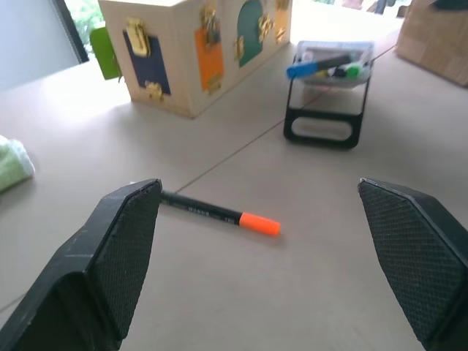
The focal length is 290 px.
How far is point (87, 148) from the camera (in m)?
0.331
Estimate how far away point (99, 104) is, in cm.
40.7
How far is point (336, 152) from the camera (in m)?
0.298
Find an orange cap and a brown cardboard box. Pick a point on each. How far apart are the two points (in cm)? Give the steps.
Orange cap: at (257, 223), depth ≈ 22.6 cm
Brown cardboard box: at (433, 40), depth ≈ 40.0 cm
Difference in the image plane ≈ 34.8 cm
Depth difference = 40.0 - 22.6 = 17.4 cm
Straight-line distance = √(difference in the image plane² + depth difference²) = √(34.8² + 17.4²) = 38.9 cm
